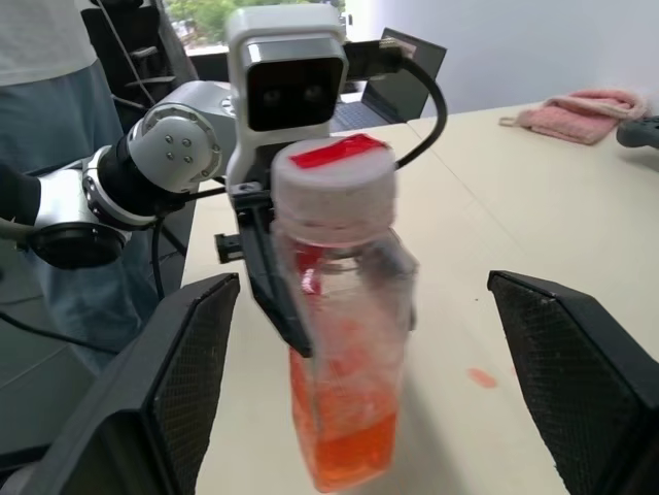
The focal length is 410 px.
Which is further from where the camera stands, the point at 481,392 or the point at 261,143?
the point at 481,392

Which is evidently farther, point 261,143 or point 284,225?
point 261,143

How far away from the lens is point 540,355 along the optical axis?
0.267 ft

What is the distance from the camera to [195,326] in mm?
74

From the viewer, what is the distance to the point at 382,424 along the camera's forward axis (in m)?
0.196

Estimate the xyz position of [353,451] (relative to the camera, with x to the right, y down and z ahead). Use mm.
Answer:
(15, 98, 197)

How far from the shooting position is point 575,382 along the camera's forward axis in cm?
7.1

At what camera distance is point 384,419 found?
0.642 feet

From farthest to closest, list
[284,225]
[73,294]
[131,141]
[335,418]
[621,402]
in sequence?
[73,294]
[131,141]
[335,418]
[284,225]
[621,402]

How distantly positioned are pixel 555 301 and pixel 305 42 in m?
0.139

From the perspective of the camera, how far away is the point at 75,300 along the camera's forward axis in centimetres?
85.0

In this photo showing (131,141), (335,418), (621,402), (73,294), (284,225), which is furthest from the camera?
(73,294)

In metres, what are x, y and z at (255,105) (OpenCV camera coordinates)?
(-0.029, -0.062, 0.175)

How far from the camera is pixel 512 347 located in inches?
3.68

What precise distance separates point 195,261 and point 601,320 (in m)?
0.440

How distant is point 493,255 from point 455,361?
16.6 cm

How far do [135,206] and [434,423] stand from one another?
0.282 m

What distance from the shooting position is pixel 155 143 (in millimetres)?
271

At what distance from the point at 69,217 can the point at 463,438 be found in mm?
339

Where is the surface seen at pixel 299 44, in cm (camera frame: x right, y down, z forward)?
(-0.9, -8.3, 16.4)

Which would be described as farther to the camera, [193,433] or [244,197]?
[244,197]

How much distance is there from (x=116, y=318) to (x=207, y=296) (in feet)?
3.049

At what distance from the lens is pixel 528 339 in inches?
3.36
